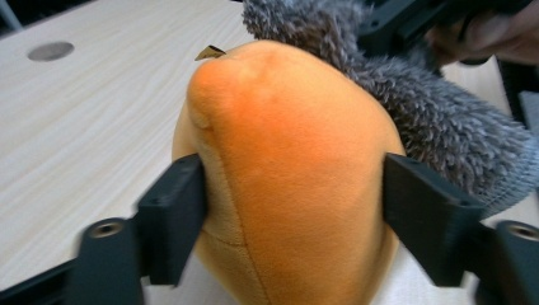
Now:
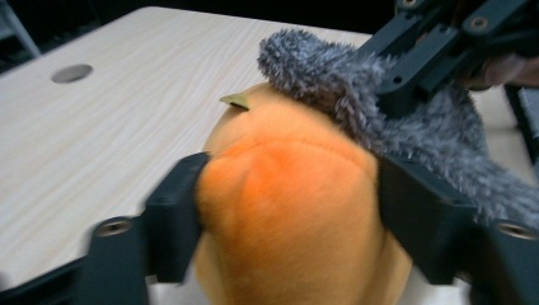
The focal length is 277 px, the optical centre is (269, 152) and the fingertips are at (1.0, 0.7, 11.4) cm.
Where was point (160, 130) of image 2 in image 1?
[144, 115]
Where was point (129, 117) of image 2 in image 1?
[110, 100]
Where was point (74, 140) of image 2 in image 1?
[49, 122]
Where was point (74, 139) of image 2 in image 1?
[49, 121]
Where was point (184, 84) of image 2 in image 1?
[172, 68]
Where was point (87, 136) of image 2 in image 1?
[63, 118]
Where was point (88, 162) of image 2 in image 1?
[63, 146]
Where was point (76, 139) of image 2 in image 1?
[52, 121]
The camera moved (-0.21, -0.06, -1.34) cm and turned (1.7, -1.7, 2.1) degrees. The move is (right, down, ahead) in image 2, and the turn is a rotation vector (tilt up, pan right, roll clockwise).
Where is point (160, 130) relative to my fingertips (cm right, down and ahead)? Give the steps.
In image 1: (144, 115)
Lens distortion: small
With the camera's turn undone = (144, 115) rotated by (-1.7, 1.7, -2.1) degrees = (153, 128)
Disparity in x = 153 - 160 = -7 px, too small to triangulate
Depth ≈ 27.8 cm
Right of the camera = (x - centre x) * depth / focal length = (160 - 269) * 27.8 / 277 = -10.9 cm
Down from the camera = (y - centre y) * depth / focal length = (130 - 152) * 27.8 / 277 = -2.2 cm
Offset = (right, down, depth) - fingertips = (-10.9, -2.2, 27.8) - (1.0, 0.7, 11.4) = (-11.9, -2.9, 16.4) cm
Is that point where the fingertips would close? no
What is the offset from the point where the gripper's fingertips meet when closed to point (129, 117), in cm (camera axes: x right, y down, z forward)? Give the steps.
In image 1: (110, 100)
Lens distortion: small
With the camera's turn undone = (110, 100) rotated by (-1.7, 1.7, -2.1) degrees = (120, 115)
Disparity in x = 120 - 129 = -9 px, too small to triangulate
Depth ≈ 29.4 cm
Right of the camera ≈ -15.0 cm
Down from the camera ≈ -3.8 cm
Offset = (right, down, depth) - fingertips = (-15.0, -3.8, 29.4) - (1.0, 0.7, 11.4) = (-16.0, -4.5, 18.0) cm
Is that point where the fingertips would close? no
